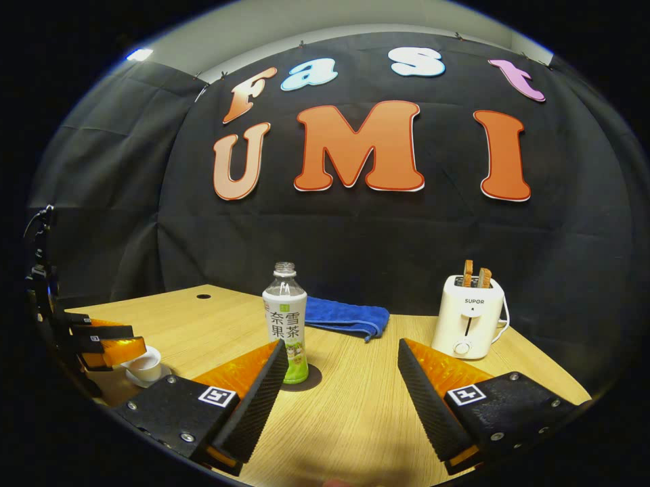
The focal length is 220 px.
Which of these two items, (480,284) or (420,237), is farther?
(420,237)

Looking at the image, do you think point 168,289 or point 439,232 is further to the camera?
point 168,289

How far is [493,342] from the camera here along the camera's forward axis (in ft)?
0.88

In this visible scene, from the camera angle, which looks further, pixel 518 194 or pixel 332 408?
pixel 518 194

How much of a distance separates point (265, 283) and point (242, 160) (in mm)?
408

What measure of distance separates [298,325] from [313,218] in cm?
31.4

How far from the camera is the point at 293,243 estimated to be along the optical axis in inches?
20.21

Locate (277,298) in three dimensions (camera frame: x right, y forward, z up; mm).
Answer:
(-49, 206, -62)

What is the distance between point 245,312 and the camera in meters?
0.45

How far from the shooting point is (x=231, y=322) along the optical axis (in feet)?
1.30

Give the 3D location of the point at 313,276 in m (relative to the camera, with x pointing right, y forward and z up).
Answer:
(-0.029, 0.505, -0.090)

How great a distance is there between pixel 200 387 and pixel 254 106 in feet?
2.58

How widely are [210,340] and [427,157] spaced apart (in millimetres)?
573

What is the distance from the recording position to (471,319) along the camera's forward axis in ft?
0.78

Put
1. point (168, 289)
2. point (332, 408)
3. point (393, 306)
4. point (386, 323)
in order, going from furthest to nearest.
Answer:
point (168, 289) → point (393, 306) → point (386, 323) → point (332, 408)

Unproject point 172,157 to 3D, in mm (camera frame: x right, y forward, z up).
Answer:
(-649, 670, 414)

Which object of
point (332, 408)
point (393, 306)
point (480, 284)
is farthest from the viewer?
point (393, 306)

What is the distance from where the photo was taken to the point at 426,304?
41.7 cm

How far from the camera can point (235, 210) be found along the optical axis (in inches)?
22.76

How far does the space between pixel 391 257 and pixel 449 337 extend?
0.22 meters

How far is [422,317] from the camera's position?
41.8cm

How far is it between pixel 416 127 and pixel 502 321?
52.9 centimetres

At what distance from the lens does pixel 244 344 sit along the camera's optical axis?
1.018ft
